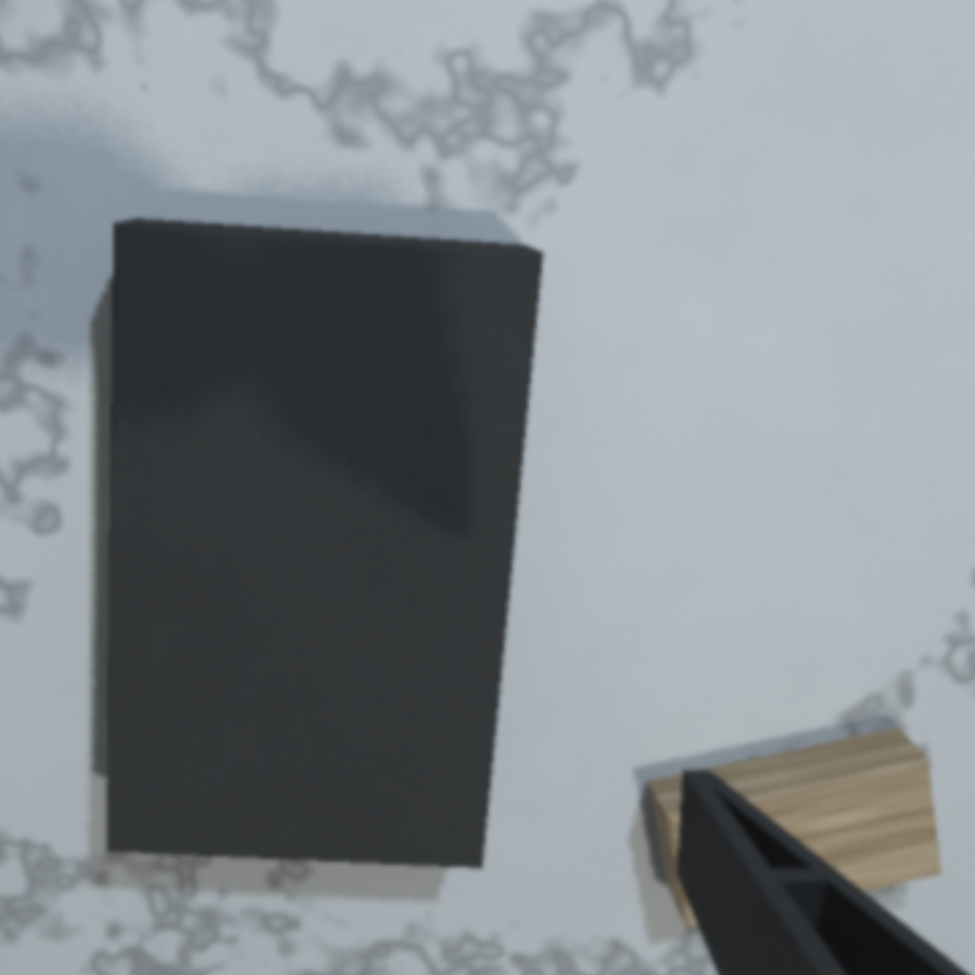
Question: In the wrist-mounted camera's picture, how far above or below the tool's aim does the surface at (x=339, y=393) appear?
Options: down by 5 cm | up by 5 cm
Answer: up by 5 cm

Question: In the wrist-mounted camera's picture, how far above or below the tool's aim does the surface at (x=369, y=9) appear?
Options: up by 12 cm | down by 12 cm
Answer: up by 12 cm

Question: Which one's closer to the fingers, the box seen at (x=312, y=538) or the block seen at (x=831, y=807)?
Options: the block | the box
Answer: the box

Question: Is the surface at (x=369, y=9) still farther away than 6.1 cm along the line the tool tip is pointing?
Options: Yes | No
Answer: Yes

Question: Exercise: find the lateral displacement from the fingertips to the surface at (x=369, y=9). [cm] Round it.
Answer: Right by 1 cm

